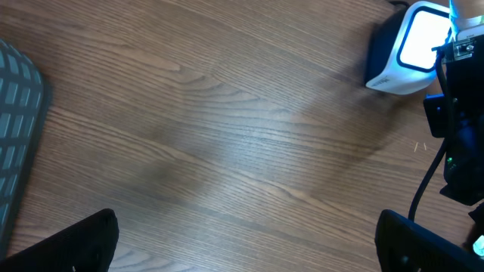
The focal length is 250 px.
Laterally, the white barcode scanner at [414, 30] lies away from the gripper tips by 251 millimetres to the right.
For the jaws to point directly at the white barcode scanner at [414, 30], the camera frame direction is up.
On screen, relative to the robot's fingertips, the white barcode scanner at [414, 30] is higher.
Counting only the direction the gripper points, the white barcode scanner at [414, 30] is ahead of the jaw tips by 319 millimetres.
